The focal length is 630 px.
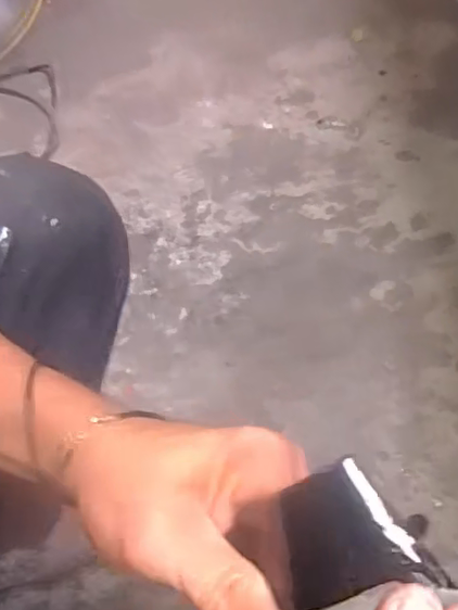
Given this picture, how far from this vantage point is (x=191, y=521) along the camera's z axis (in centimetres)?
25.5

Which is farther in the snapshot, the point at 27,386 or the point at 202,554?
the point at 27,386

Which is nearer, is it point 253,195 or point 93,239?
point 93,239

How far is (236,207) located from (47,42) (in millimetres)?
542

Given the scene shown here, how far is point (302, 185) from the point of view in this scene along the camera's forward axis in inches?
35.57

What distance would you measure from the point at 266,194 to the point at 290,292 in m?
0.156

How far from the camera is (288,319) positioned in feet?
2.752

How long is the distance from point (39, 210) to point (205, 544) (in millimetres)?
234

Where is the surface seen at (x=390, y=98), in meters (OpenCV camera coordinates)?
(0.263, -0.336, 0.990)

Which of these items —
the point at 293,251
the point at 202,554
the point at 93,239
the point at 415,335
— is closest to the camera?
the point at 202,554

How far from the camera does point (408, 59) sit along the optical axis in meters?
1.065

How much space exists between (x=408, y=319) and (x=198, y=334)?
0.899 ft

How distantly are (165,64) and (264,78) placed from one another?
6.91 inches

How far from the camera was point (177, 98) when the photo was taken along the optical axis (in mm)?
1042

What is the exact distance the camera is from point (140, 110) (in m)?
1.050

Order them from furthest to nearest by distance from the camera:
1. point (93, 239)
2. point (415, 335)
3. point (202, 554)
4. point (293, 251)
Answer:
1. point (293, 251)
2. point (415, 335)
3. point (93, 239)
4. point (202, 554)

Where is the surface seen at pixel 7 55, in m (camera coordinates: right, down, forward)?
(-0.391, -0.448, 1.162)

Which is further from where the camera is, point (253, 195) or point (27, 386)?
point (253, 195)

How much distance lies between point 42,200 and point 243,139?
630mm

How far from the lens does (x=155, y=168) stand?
0.983m

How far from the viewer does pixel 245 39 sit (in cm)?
109.2

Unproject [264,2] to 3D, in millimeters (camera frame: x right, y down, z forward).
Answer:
(67, -552, 1131)

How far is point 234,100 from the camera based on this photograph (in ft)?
3.356
